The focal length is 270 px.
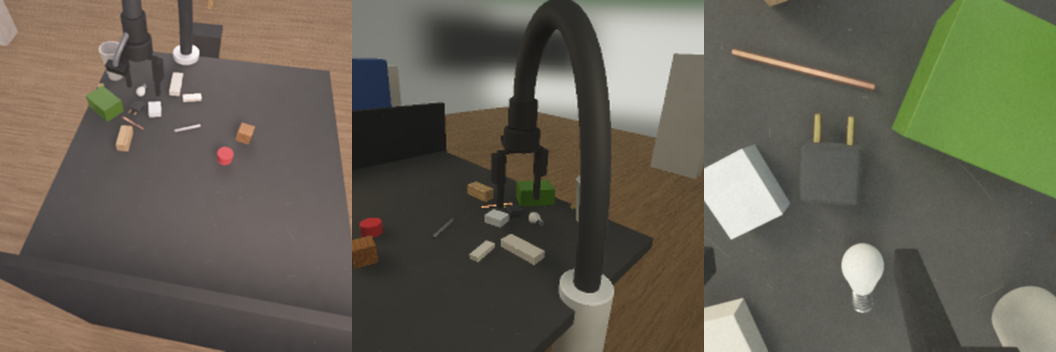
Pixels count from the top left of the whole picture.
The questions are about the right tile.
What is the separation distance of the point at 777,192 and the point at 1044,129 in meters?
0.14

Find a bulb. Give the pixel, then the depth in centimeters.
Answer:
(862, 273), 15.6 centimeters

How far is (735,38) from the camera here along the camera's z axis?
14.3cm

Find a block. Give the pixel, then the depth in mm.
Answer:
(741, 191), 146 mm

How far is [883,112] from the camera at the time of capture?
0.525 feet

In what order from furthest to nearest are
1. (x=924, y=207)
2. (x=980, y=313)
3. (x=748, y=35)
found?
1. (x=980, y=313)
2. (x=924, y=207)
3. (x=748, y=35)

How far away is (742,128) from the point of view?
0.509ft

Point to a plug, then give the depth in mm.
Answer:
(831, 168), 148 mm

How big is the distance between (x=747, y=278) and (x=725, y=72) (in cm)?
13.6

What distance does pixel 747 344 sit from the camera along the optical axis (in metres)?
0.17

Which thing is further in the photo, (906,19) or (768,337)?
(768,337)

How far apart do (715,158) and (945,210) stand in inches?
5.91

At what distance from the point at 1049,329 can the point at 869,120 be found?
0.16 meters

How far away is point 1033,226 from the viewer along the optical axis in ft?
0.61

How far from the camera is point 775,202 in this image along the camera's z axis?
150 millimetres

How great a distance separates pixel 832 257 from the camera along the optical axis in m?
0.18

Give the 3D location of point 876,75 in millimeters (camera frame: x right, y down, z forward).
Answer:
(-2, -58, 154)

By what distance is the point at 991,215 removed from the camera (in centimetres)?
18.2

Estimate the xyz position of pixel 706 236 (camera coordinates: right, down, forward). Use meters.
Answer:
(-0.116, 0.041, 0.170)
